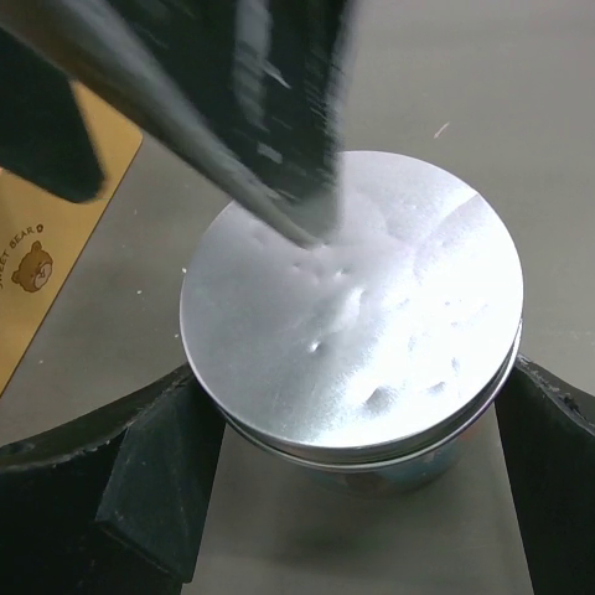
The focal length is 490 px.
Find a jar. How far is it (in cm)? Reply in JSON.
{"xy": [352, 352], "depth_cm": 10.3}
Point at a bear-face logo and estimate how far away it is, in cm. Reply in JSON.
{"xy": [35, 269], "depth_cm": 19.4}
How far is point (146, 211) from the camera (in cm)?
22.4
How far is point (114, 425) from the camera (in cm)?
8.7
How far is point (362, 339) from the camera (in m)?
0.10
